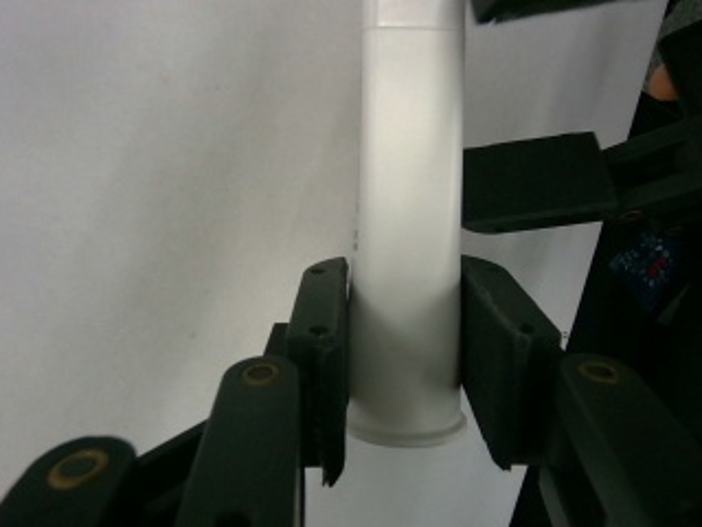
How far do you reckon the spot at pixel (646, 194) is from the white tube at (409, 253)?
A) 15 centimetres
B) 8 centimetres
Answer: B) 8 centimetres
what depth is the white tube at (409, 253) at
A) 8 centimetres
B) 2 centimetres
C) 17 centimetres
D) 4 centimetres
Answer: A) 8 centimetres
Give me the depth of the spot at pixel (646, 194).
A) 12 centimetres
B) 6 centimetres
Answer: A) 12 centimetres
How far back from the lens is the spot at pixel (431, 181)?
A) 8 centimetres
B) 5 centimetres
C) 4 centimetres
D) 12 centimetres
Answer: A) 8 centimetres
